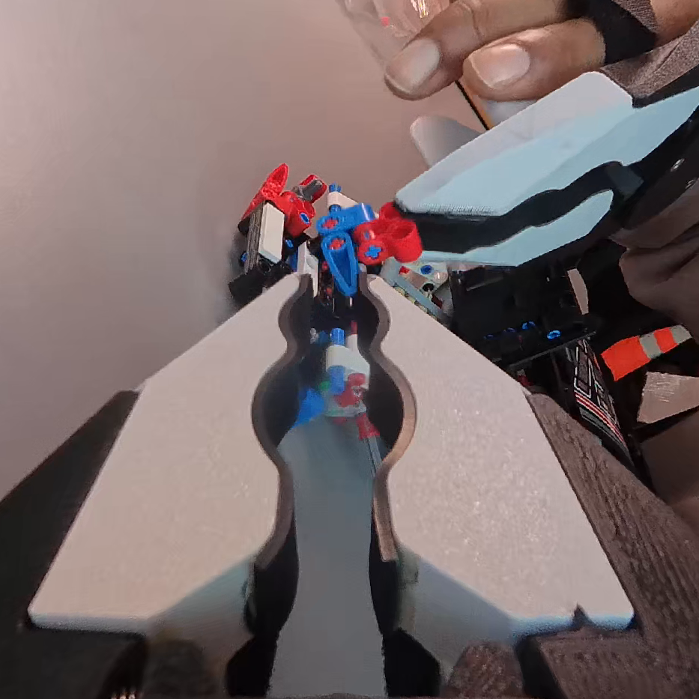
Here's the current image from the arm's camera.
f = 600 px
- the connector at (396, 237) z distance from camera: 5.9 in
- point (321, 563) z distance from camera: 7.8 in
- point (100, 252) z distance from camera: 7.2 in
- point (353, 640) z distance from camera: 7.6 in
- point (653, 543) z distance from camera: 2.9 in
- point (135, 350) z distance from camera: 6.9 in
